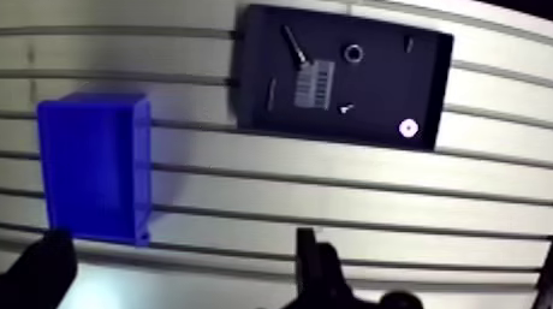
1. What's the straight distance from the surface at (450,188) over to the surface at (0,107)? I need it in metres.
It comes to 0.544 m.
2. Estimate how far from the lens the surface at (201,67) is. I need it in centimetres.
Roughly 47.4 cm.
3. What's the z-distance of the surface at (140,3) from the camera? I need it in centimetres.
I'd estimate 45.2 cm.
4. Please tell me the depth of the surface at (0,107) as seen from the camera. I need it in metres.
Around 0.479 m.
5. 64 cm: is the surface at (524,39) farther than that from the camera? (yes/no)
no
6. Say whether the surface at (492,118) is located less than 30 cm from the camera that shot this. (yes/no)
no
